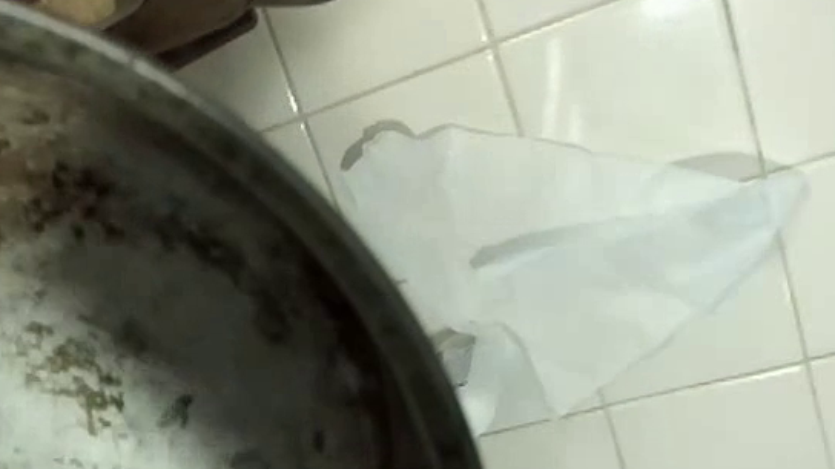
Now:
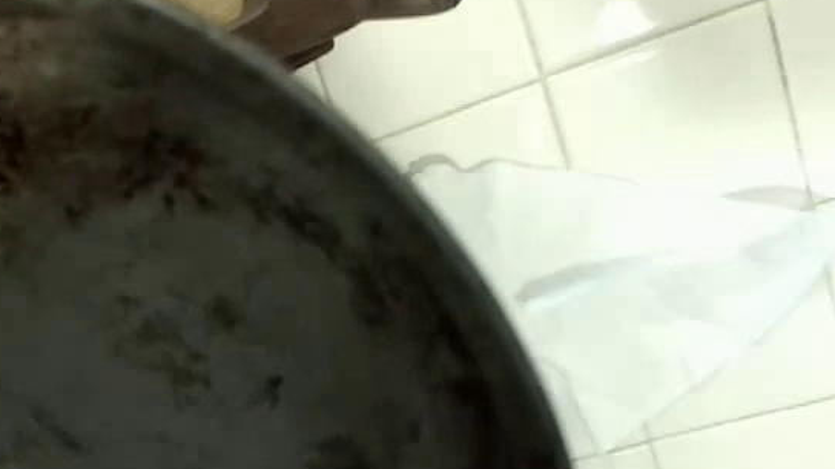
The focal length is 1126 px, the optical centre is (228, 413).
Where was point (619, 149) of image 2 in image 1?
[570, 115]
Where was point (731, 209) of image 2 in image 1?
[682, 176]
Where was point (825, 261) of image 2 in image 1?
[777, 229]
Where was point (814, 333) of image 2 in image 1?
[767, 301]
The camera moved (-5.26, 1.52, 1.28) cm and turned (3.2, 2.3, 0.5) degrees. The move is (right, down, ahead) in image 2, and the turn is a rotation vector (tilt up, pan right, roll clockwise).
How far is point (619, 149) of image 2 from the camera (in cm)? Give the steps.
Same point in image 1: (570, 115)
Lens distortion: small
Without the rotation = (570, 115) rotated by (-3.2, -2.3, -0.5) degrees = (515, 182)
Disparity in x = 515 - 619 = -104 px
Pixels from centre = 515 - 228 = 287 px
Depth = (focal length * move right - pixels from centre * move ahead) / disparity = (1126 * (-5.26) - 287 * 1.28) / (-104) = (-5922.76 - 367.36) / (-104) = -6290.12 / (-104) = 60.5 cm
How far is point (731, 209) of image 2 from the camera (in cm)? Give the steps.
Same point in image 1: (682, 176)
Lens distortion: small
Without the rotation = (682, 176) rotated by (-3.2, -2.3, -0.5) degrees = (624, 240)
Disparity in x = 624 - 731 = -107 px
Pixels from centre = 624 - 228 = 396 px
Depth = (focal length * move right - pixels from centre * move ahead) / disparity = (1126 * (-5.26) - 396 * 1.28) / (-107) = (-5922.76 - 506.88) / (-107) = -6429.64 / (-107) = 60.1 cm
